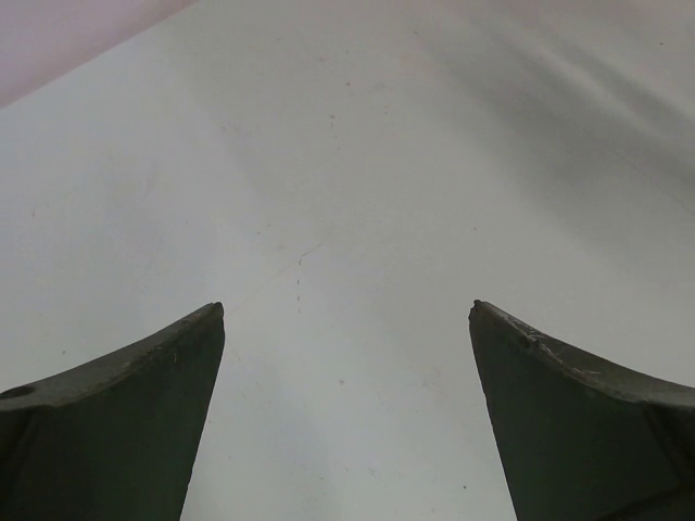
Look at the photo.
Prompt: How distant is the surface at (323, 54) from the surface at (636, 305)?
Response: Approx. 40.8 centimeters.

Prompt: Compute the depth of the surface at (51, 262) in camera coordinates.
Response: Approx. 41.6 centimeters.

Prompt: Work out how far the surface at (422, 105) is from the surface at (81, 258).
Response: Approx. 37.7 centimeters.

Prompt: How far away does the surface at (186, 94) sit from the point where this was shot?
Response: Approx. 48.2 centimeters.

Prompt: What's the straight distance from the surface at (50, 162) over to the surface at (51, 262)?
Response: Approx. 12.7 centimeters.

